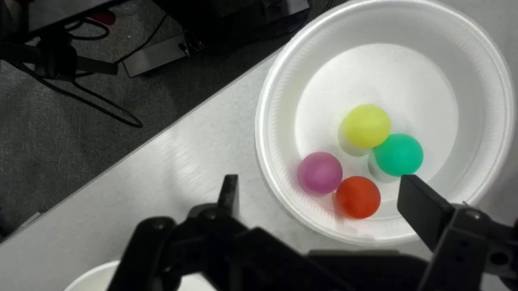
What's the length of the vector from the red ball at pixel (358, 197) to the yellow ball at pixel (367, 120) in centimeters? 6.7 centimeters
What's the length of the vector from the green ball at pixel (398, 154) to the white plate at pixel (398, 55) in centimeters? 9.2 centimeters
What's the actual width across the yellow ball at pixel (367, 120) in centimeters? 3.8 centimeters
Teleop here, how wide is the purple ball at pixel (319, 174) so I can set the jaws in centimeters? 4.0 centimeters
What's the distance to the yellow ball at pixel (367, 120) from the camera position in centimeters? 25.4 centimeters
